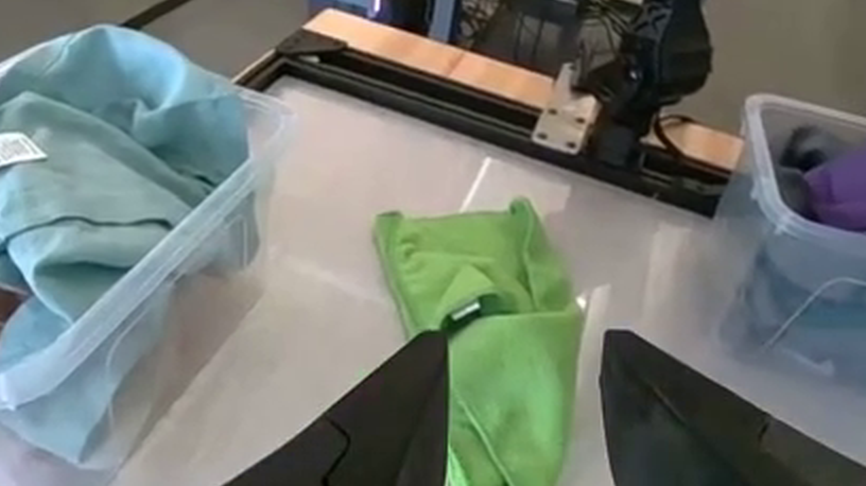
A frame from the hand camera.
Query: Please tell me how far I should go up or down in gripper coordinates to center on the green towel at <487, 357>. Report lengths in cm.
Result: down by 17.3
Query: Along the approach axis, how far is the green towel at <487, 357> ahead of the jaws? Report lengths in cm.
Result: 31.3
